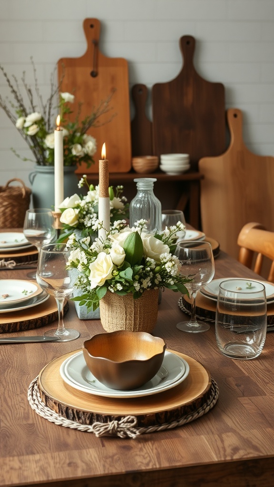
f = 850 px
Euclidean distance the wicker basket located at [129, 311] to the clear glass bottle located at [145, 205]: 0.52 m
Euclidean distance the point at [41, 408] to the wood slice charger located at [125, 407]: 0.16 m
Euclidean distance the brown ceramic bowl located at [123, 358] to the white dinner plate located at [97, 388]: 0.10 m
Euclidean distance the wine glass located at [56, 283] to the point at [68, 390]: 0.33 m
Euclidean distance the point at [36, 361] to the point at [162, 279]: 0.32 m
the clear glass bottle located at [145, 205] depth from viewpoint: 2.30 m
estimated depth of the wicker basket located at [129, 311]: 1.85 m
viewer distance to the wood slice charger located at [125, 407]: 1.55 m
